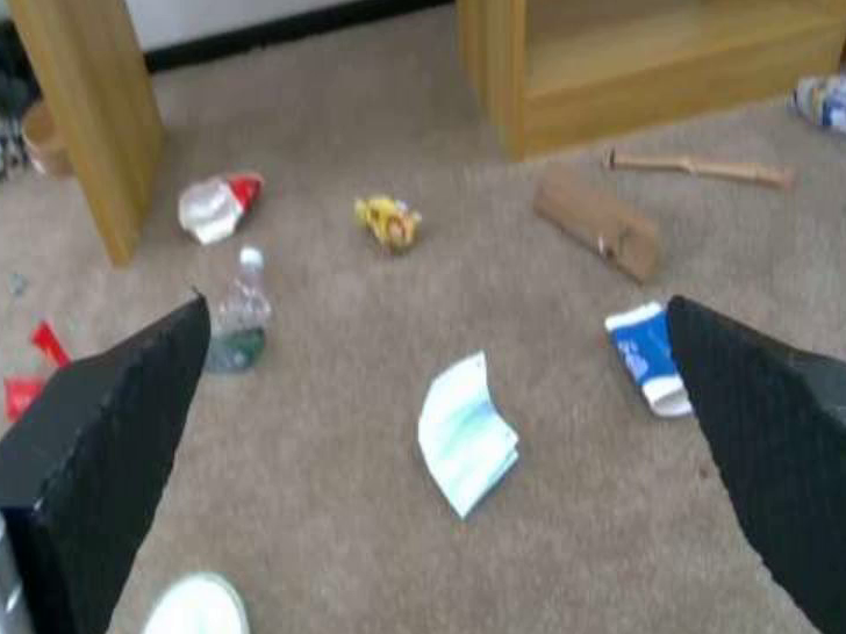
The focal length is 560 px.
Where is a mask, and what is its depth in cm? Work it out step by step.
Location: (465, 431)
Edge pixels: (420, 455), (505, 420)
Size in pixels = √((505 - 420)² + (455 - 420)²) = 92 px
Physical size ≈ 9.4 cm
Depth = focal length · physical size / size in pixels = 560 · 9.4 / 92 = 57.2 cm
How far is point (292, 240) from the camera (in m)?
0.90
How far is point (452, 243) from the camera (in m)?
0.84
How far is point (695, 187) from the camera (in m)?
0.84
